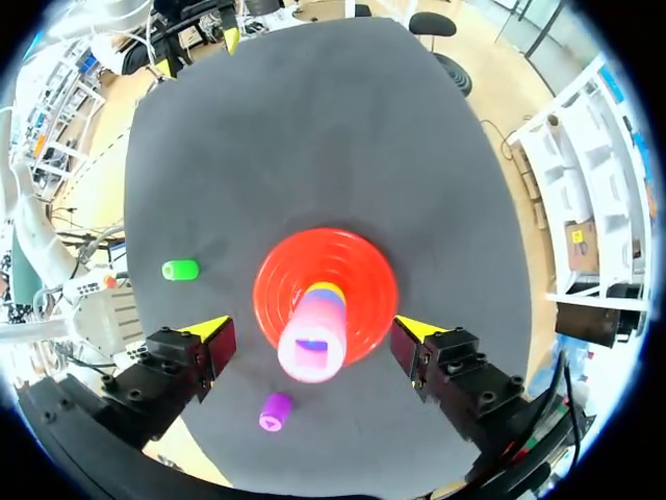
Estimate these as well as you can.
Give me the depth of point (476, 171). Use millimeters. ~253 mm
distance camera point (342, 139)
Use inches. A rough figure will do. ~11 in
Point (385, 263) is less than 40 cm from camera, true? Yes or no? yes
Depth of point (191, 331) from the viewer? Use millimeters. ~81 mm
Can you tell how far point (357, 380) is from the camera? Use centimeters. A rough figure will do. ~25 cm
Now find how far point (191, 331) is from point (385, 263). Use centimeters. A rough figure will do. ~20 cm
